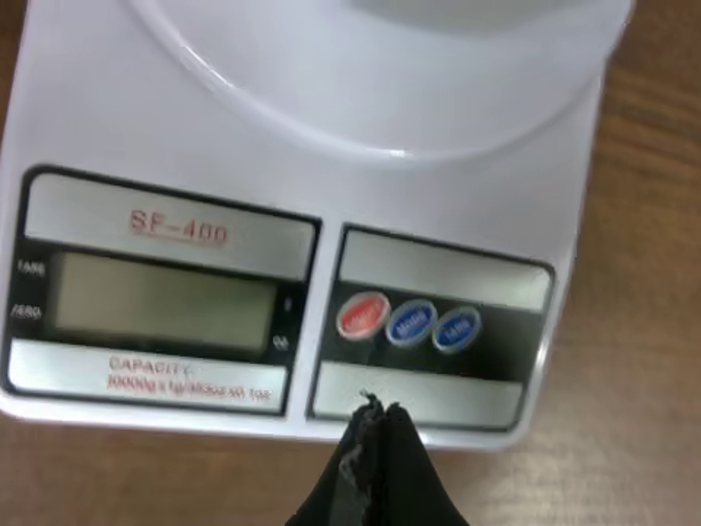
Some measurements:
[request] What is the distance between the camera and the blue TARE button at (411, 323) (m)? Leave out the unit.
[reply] 0.137
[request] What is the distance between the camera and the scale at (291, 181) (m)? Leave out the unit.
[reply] 0.122
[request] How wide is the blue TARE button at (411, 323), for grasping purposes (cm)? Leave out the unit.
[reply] 1.6
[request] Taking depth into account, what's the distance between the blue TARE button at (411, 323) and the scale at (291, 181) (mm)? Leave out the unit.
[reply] 52
